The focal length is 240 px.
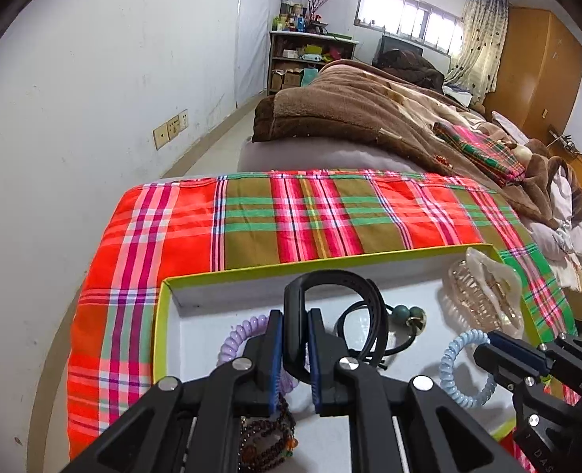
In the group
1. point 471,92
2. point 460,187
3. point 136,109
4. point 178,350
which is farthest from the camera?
point 471,92

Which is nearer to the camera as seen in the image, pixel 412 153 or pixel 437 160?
pixel 412 153

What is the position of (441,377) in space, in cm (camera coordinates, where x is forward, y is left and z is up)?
(11.0, -9.3, -8.5)

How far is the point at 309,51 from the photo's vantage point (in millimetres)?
1706

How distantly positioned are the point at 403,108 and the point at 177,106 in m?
0.897

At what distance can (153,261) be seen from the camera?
168 mm

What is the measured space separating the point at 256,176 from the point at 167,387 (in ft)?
0.696

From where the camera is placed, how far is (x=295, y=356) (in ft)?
0.325

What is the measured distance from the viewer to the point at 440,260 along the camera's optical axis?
173 mm

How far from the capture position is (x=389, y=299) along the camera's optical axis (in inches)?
6.55

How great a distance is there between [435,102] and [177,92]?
3.705ft

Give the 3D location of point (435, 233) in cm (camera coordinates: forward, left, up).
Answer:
(21.1, -14.3, 0.5)

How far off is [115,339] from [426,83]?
8.078ft

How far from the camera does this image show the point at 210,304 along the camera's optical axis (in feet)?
0.485

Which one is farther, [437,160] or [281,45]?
[281,45]

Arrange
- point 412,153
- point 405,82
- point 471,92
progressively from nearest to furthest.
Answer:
point 412,153
point 405,82
point 471,92

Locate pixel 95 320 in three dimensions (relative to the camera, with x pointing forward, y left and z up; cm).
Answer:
(13.0, 14.7, -5.9)

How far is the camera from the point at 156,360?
0.318ft

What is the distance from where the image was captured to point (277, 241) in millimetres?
191

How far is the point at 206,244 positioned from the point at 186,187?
0.276 ft

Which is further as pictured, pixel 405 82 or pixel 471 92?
pixel 471 92

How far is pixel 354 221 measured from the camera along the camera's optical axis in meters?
0.213

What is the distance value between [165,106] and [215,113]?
46.3cm
